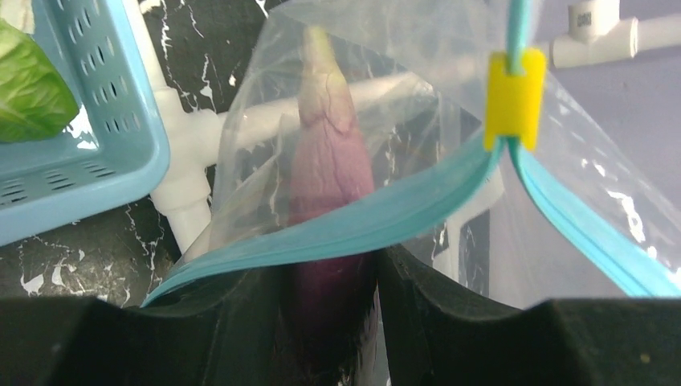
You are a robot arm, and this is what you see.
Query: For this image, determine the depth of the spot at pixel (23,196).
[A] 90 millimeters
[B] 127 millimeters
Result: [B]
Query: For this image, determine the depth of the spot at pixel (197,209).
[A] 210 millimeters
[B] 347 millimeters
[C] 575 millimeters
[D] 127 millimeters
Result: [A]
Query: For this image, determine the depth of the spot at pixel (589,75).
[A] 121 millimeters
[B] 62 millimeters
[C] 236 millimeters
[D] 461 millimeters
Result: [D]
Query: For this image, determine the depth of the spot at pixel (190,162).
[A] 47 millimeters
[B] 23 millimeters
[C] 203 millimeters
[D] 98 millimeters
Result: [C]
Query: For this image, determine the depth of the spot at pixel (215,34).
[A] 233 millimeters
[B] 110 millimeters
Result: [A]
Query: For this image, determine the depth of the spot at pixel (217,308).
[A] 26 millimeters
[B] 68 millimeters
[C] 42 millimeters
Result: [B]
